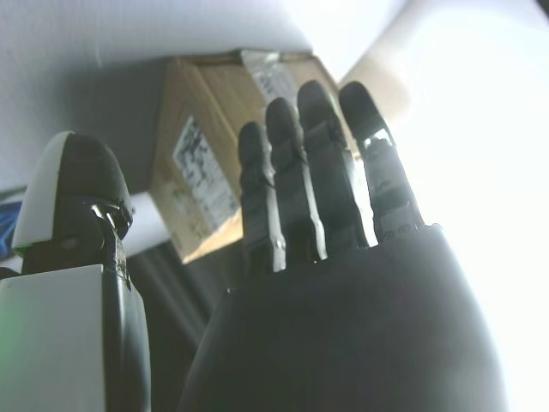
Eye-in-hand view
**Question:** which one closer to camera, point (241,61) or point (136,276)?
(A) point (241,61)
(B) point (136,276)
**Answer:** (A)

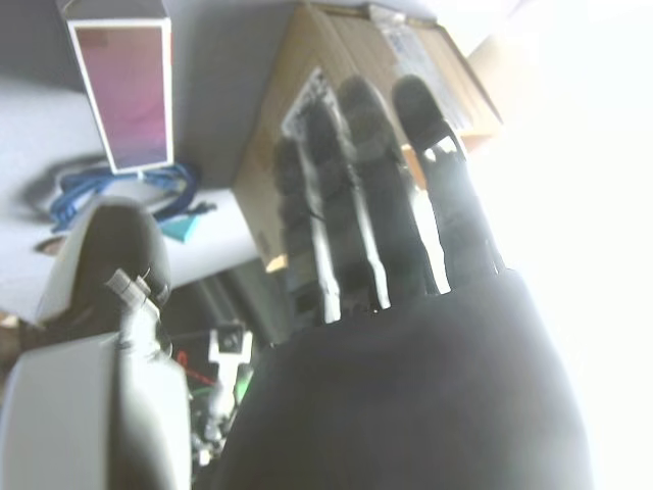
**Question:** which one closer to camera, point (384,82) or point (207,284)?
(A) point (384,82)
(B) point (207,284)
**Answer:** (A)

